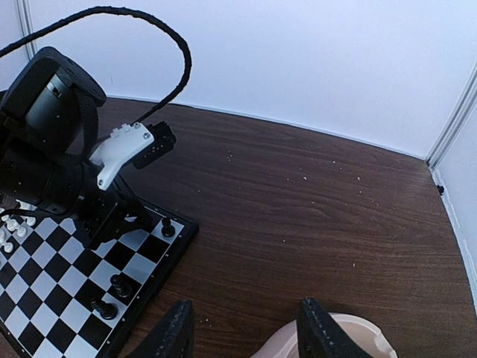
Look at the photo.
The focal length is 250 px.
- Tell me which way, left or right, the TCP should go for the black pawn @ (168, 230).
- For the black pawn @ (168, 230), it's left.
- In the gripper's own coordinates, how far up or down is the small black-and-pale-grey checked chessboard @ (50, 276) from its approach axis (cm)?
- The gripper should go 12.1cm down.
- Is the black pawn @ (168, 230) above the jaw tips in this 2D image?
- Yes.
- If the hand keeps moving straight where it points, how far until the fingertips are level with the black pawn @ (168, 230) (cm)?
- Looks like 19.0cm.
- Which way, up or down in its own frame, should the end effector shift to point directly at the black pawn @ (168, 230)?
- You'd move down.
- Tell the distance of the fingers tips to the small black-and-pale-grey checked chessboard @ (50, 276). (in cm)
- Looks like 28.9cm.
